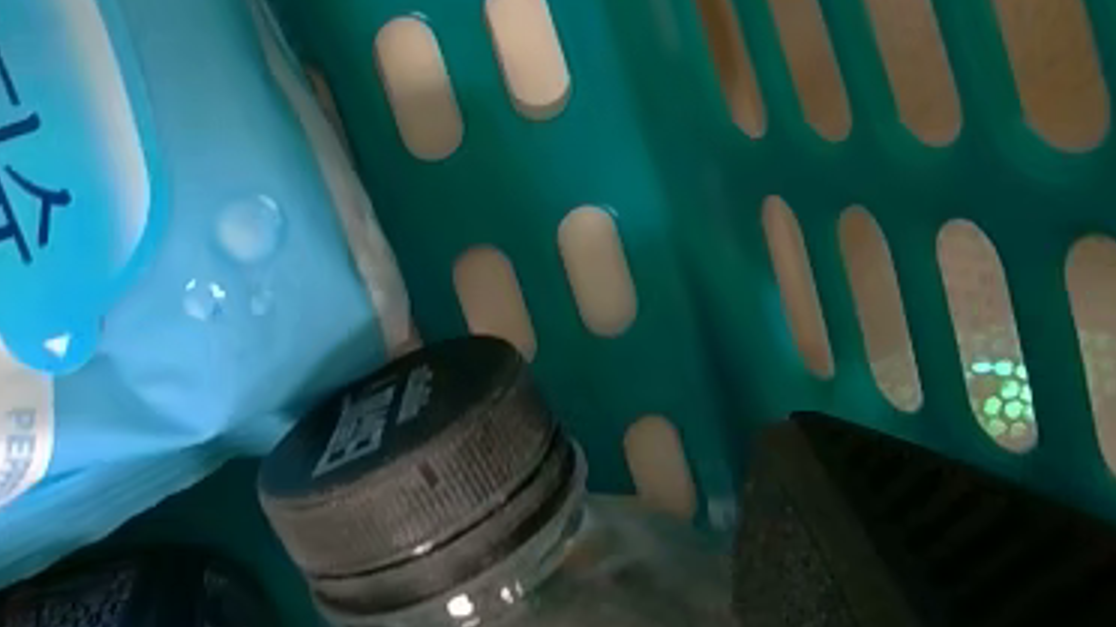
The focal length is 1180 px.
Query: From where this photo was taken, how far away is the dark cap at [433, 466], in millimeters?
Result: I'd estimate 141 millimeters.
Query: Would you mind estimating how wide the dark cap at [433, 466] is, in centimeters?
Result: I'd put it at 4 centimeters.
